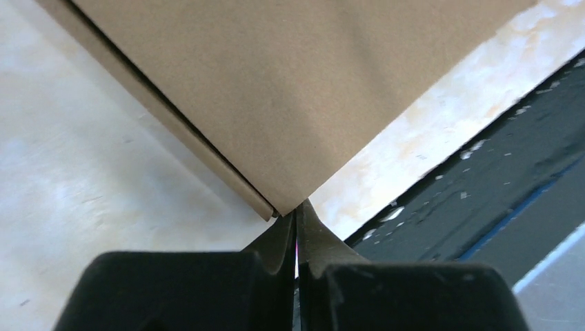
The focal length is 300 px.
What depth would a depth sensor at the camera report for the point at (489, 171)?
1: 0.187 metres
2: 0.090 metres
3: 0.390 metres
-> 1: 0.187 metres
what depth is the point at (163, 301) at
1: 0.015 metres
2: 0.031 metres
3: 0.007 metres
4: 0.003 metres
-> 2: 0.031 metres
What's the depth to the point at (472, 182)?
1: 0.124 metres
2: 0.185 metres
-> 2: 0.185 metres
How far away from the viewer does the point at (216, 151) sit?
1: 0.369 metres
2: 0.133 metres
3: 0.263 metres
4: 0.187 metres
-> 2: 0.133 metres
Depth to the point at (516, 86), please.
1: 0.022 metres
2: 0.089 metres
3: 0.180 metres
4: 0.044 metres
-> 3: 0.180 metres
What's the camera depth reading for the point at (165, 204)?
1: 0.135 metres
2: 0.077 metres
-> 1: 0.135 metres
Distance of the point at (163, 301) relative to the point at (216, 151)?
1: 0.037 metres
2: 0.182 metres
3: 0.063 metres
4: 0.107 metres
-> 4: 0.107 metres
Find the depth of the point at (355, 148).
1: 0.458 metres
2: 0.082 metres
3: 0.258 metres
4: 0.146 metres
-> 4: 0.146 metres
